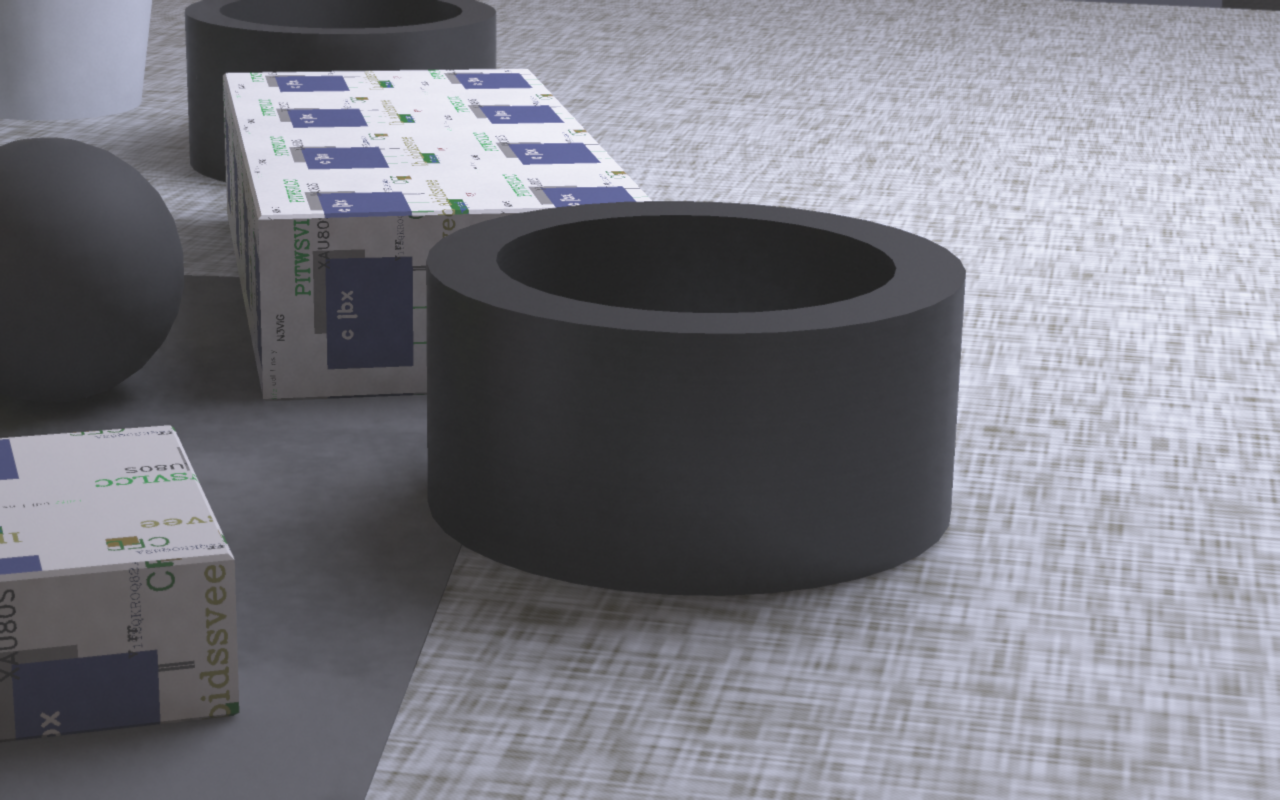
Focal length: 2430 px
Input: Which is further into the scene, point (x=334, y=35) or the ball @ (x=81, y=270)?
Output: point (x=334, y=35)
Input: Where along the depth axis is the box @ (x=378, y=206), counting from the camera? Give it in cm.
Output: 52.9
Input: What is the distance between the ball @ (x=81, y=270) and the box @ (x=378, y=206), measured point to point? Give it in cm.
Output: 6.7
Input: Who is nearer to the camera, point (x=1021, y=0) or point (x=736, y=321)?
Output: point (x=736, y=321)
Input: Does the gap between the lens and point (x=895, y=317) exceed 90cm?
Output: No
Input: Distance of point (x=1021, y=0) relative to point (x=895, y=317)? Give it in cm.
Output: 76.9
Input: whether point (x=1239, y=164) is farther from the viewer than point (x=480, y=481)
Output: Yes
